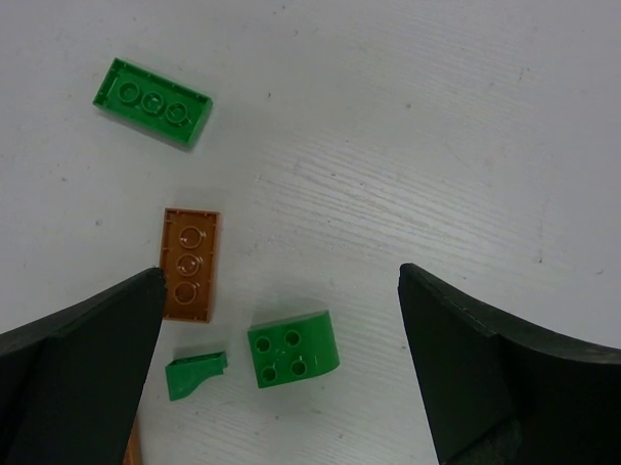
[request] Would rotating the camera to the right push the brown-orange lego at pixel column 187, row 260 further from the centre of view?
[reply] Yes
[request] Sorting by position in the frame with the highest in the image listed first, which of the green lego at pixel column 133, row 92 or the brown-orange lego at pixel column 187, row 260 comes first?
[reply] The green lego
